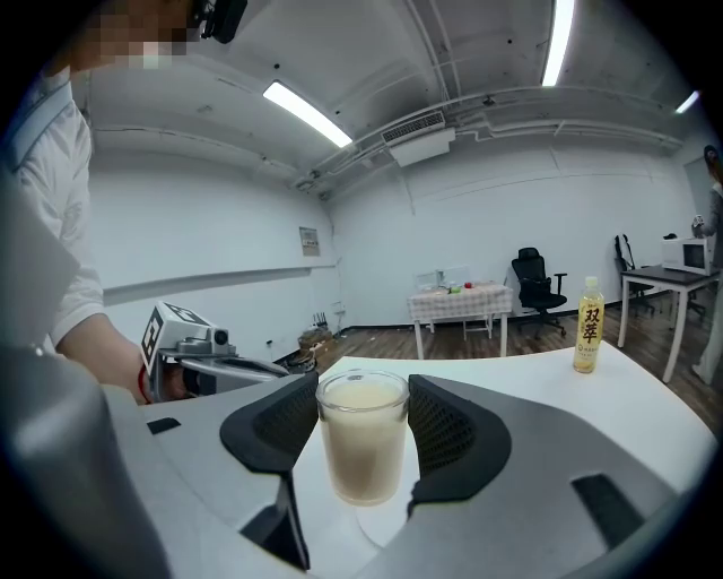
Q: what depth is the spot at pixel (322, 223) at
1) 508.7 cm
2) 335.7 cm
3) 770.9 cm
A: 2) 335.7 cm
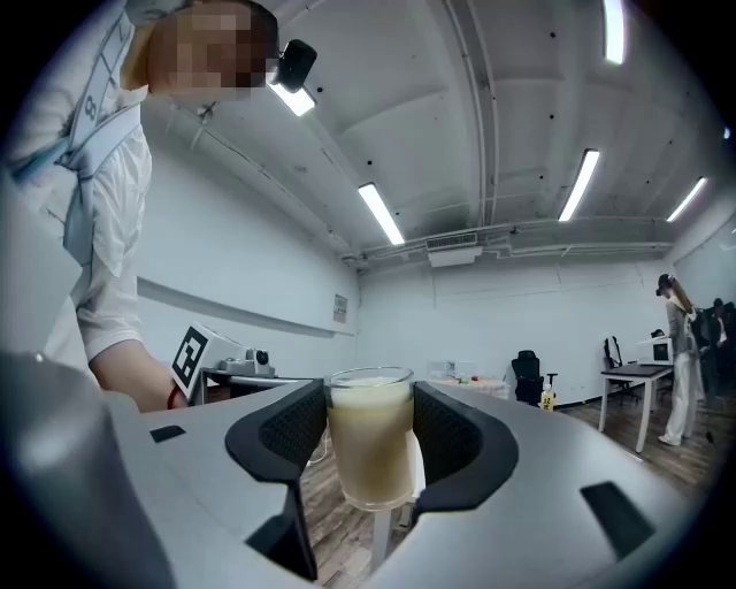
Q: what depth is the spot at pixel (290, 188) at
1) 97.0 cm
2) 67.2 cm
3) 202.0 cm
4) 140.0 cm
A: 3) 202.0 cm
